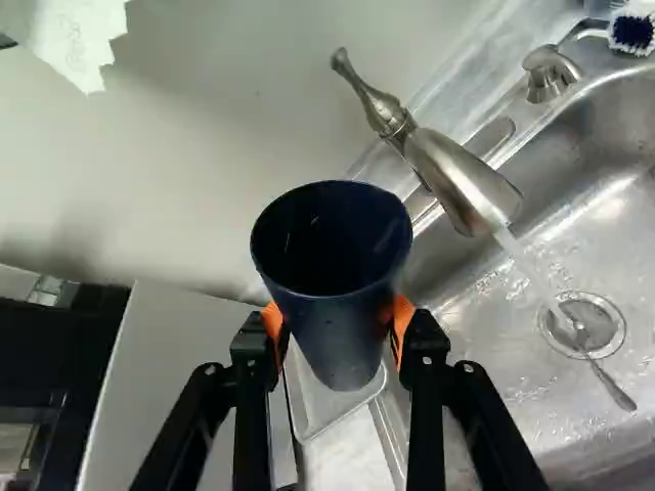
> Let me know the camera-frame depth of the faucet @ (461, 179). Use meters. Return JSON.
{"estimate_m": 0.19}
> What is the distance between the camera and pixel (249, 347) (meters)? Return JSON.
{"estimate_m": 0.12}
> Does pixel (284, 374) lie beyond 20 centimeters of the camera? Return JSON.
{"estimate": true}
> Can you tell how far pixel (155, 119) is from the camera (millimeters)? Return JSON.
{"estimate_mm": 343}
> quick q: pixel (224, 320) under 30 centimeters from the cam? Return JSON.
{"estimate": false}
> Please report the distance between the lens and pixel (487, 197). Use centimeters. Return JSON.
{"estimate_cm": 18}
